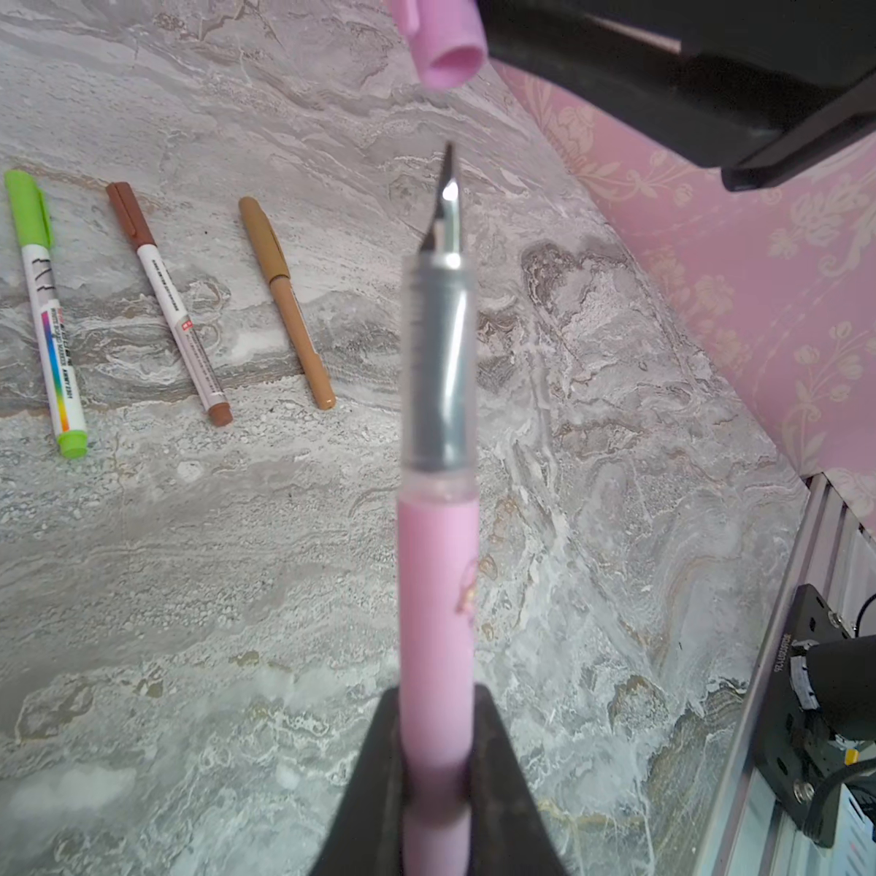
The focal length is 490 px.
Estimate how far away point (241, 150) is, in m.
0.339
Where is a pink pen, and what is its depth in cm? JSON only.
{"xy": [437, 503], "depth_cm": 6.1}
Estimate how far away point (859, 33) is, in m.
0.073
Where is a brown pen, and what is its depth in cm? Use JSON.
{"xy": [257, 223], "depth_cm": 30.2}
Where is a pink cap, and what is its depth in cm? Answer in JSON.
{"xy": [442, 28], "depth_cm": 8.3}
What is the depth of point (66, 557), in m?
0.190
